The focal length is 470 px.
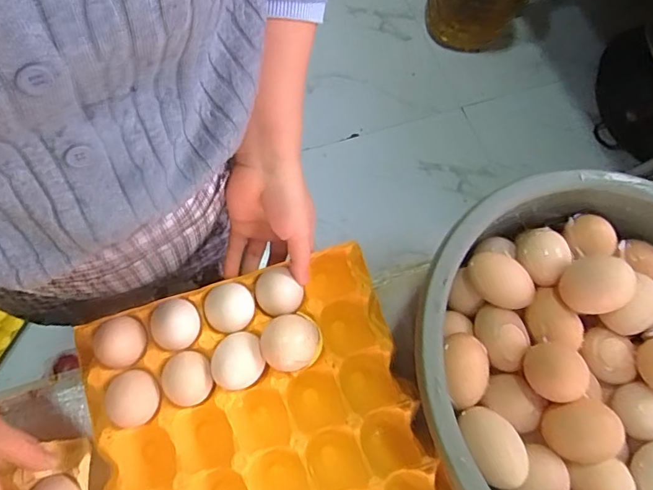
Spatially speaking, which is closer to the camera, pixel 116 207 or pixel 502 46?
pixel 116 207

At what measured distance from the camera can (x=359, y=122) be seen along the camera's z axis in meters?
1.403

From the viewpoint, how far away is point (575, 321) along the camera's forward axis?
1.427ft

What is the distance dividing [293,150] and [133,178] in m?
0.148

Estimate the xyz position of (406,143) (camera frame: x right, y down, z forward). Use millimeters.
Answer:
(217, -293, 1356)

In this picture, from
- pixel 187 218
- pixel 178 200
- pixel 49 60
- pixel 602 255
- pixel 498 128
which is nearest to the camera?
pixel 49 60

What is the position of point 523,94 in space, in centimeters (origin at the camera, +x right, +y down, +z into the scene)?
(56.0, -44.5, 142.3)

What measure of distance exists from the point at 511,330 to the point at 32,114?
0.388 metres

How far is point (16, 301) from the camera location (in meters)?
0.456

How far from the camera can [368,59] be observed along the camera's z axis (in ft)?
4.608

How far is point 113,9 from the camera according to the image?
0.178 meters

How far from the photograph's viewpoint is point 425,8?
1.427m

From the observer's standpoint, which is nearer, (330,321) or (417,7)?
(330,321)

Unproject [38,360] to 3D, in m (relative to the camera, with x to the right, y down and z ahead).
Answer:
(-0.644, 0.257, 1.005)

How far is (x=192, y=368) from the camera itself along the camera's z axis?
398mm

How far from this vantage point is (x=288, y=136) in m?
0.374

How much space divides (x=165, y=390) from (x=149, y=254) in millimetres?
118

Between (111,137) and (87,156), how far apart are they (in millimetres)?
18

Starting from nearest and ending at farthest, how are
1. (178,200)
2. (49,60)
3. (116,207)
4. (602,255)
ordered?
(49,60)
(116,207)
(178,200)
(602,255)

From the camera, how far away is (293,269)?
418 millimetres

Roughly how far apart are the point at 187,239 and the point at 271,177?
87mm

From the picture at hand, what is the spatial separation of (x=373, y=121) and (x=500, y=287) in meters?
1.037
